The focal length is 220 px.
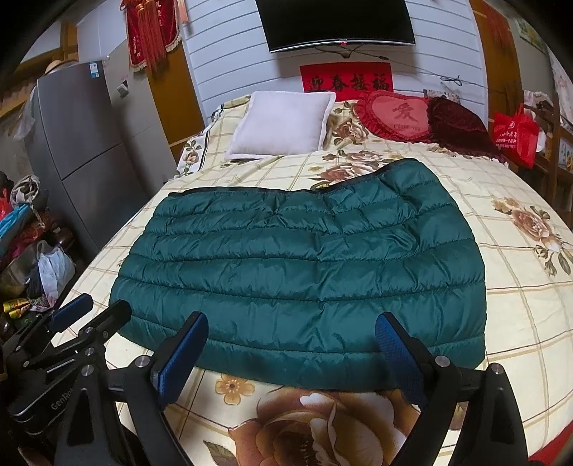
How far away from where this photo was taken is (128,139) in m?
1.25

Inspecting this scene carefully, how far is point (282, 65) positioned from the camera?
877 millimetres

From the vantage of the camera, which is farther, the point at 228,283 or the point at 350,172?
the point at 350,172

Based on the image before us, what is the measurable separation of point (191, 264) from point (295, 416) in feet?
0.63

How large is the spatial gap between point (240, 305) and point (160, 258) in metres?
0.16

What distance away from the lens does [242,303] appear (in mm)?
185

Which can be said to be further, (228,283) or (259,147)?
(259,147)

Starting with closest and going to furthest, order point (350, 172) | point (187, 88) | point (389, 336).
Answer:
point (389, 336)
point (350, 172)
point (187, 88)

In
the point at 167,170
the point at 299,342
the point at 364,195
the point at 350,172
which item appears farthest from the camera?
the point at 167,170

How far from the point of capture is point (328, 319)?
6.67 inches

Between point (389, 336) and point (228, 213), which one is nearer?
point (389, 336)

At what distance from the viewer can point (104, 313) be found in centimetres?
11.3

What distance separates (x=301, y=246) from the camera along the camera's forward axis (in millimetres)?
214

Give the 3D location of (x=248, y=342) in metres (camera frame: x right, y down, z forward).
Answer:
(-0.034, 0.073, 0.170)

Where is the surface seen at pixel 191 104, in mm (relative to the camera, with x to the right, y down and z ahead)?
(-609, -944, 1052)

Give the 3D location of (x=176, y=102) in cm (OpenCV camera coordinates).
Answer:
(-73.0, -98.5, 104.0)

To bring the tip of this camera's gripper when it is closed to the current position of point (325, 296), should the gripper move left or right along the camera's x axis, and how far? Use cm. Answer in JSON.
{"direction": "right", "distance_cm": 3.0}

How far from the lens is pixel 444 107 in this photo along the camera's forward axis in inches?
30.20

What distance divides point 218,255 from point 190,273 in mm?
37

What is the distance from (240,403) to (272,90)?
1.34 m

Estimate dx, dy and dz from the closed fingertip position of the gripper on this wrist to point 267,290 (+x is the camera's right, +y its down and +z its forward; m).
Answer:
(-0.019, -0.005, 0.060)

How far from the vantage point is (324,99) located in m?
0.79

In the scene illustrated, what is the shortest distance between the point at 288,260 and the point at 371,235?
9.1 centimetres

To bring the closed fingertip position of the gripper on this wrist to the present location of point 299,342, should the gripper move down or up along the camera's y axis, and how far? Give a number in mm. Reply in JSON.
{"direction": "down", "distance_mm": 33}

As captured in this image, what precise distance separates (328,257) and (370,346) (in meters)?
0.09

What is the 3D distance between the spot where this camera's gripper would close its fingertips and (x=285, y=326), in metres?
0.05

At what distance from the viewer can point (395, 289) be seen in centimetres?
16.8
